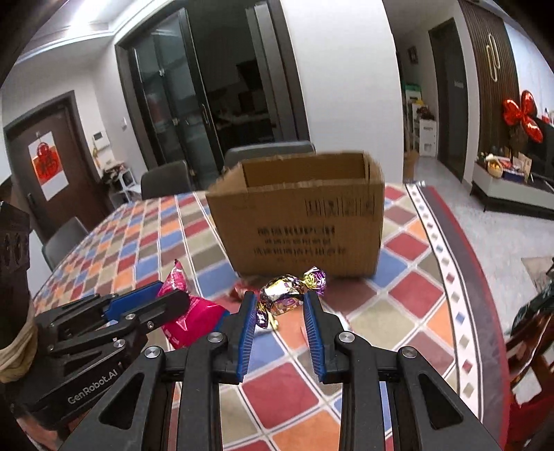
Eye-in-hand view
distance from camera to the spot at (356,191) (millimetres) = 223
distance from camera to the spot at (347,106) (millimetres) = 1023
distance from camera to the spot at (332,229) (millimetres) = 260
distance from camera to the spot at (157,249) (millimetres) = 486
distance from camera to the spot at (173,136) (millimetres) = 1563
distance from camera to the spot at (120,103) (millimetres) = 1285
